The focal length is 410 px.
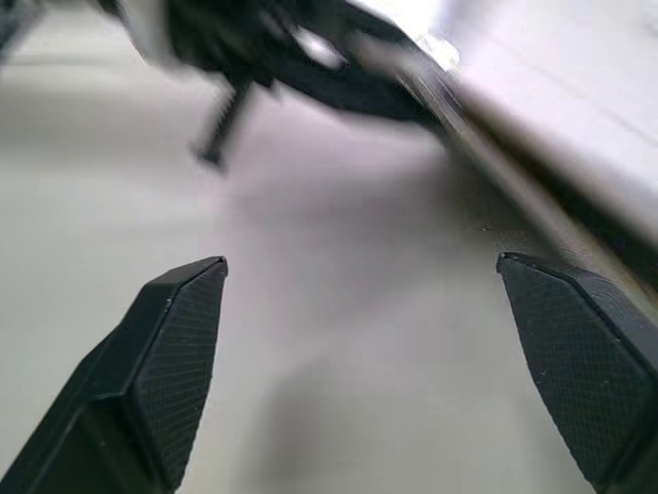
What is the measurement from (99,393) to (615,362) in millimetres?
76

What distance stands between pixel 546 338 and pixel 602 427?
0.063ft

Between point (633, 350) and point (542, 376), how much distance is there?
0.026 m

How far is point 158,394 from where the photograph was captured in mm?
62

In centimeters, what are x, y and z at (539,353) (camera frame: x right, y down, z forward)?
(4.4, 2.2, 8.3)

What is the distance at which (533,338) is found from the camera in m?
0.086

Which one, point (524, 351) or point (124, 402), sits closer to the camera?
point (124, 402)

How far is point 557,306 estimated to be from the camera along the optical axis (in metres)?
0.076

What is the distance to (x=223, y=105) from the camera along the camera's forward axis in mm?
159

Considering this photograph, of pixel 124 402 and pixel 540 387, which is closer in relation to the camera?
pixel 124 402

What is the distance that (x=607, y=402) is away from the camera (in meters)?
0.062

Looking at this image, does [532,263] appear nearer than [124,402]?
No

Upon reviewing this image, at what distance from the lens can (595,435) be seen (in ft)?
0.214

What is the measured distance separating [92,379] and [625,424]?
0.078 meters

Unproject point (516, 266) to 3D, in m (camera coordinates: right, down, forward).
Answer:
(0.043, 0.004, 0.092)

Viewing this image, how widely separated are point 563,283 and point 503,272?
0.083 feet

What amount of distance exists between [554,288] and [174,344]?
7.0 centimetres

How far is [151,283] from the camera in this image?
3.07 inches

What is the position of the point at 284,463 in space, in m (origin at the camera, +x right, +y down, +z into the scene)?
(-0.011, 0.056, 0.104)

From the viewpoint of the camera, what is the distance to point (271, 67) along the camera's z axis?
0.155 metres

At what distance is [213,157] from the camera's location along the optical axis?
0.164 m
